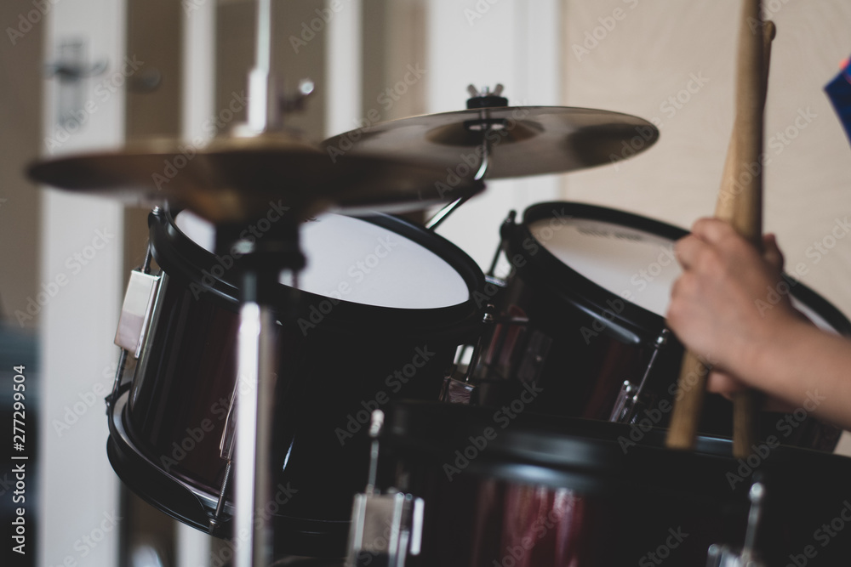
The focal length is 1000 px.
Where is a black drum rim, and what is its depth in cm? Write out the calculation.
Position in the image: (342, 311)
Edges: (153, 255), (482, 306)
Span in the image = sqrt((482 - 153)**2 + (306 - 255)**2) = 333 px
Actual span ~ 25.0 cm
Depth = focal length * actual span / span in the image = 1000 * 25.0 / 333 = 75.1 cm
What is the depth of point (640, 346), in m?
0.772
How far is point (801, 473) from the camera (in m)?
0.551
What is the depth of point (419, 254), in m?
0.867
